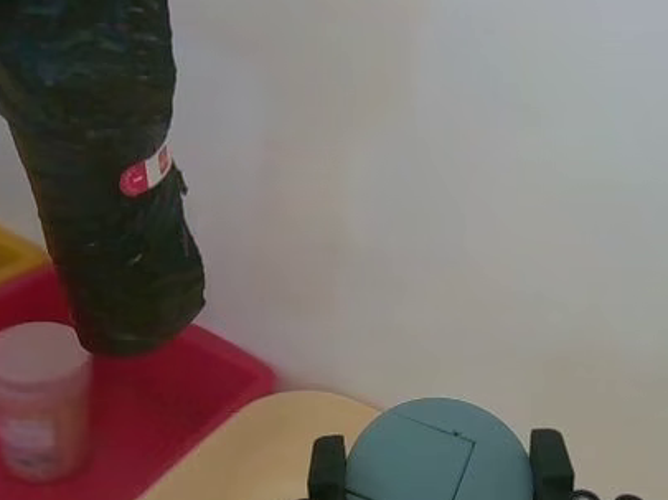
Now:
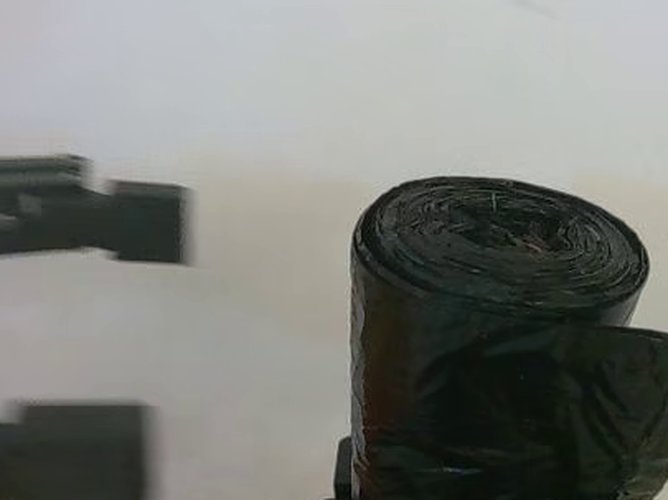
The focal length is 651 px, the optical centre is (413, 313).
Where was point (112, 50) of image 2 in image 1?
out of view
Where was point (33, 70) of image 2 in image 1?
out of view
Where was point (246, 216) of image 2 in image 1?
out of view
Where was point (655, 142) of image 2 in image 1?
out of view
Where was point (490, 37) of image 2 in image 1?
out of view
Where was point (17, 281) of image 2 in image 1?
hidden
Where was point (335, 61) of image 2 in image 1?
out of view
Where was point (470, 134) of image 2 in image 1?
out of view
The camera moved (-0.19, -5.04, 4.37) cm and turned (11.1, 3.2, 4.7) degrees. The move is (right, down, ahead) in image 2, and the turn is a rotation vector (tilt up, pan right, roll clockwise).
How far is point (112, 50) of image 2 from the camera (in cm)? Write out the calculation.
In image 1: out of view, so can't triangulate
Depth ≈ 25.9 cm
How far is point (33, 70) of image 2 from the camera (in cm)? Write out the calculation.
In image 1: out of view, so can't triangulate
Depth ≈ 27.4 cm
